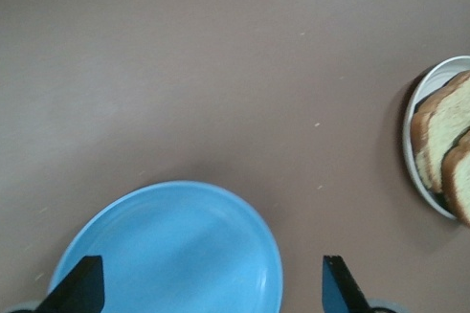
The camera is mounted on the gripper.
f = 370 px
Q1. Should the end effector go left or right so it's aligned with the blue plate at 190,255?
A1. Left.

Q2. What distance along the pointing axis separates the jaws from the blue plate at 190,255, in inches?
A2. 6.6 in.

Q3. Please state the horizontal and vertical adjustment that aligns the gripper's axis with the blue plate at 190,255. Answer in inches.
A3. 1.3 in left and 2.9 in down.

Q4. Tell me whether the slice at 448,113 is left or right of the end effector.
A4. Right.

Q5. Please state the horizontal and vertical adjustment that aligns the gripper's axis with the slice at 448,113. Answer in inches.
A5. 9.9 in right and 2.0 in up.

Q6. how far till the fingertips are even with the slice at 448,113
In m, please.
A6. 0.264 m.

